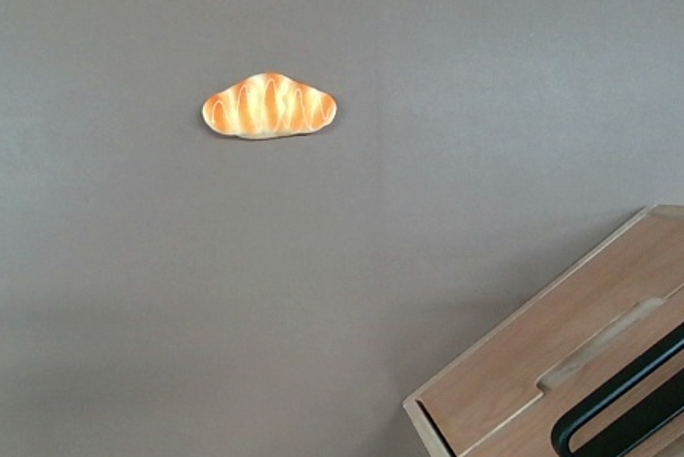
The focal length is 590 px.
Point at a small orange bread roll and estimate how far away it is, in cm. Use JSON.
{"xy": [271, 106], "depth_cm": 58.3}
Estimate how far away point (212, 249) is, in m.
0.638
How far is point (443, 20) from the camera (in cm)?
60.1
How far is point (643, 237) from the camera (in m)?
0.570
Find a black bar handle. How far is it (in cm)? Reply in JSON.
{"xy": [664, 402], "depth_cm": 37.8}
